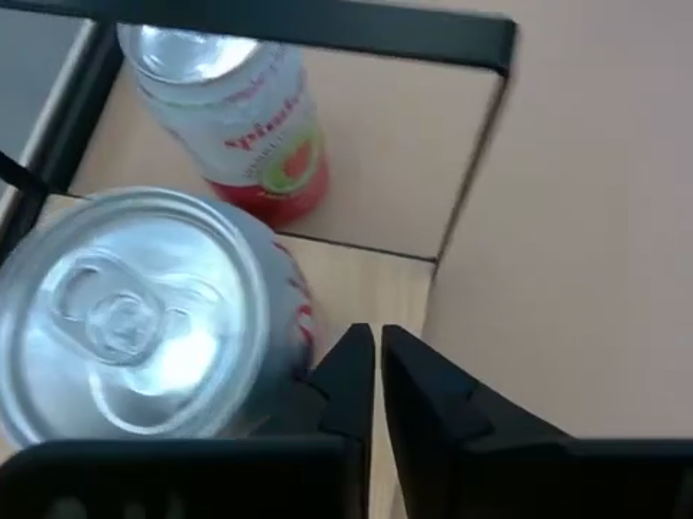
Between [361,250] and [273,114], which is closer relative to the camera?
[273,114]

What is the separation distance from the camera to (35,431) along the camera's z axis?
0.105 meters

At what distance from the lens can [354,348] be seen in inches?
3.53

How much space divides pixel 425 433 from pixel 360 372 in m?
0.014

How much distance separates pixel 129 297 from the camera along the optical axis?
110mm

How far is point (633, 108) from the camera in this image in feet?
0.893

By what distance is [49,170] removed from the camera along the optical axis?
0.895 feet

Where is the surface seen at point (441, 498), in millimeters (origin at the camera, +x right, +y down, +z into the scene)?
(13, 33, 64)

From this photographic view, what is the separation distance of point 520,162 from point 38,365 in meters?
0.249

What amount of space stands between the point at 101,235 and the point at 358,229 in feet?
0.530

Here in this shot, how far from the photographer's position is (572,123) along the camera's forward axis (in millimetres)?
273

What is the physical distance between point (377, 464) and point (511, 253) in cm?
13.3

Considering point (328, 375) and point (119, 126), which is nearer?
point (328, 375)

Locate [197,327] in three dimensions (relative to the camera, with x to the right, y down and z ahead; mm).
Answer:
(-36, 16, 110)

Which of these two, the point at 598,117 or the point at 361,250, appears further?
the point at 598,117

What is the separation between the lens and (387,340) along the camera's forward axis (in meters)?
0.094

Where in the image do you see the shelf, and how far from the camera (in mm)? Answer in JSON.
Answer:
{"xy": [371, 173], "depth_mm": 276}

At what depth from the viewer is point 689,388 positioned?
223mm
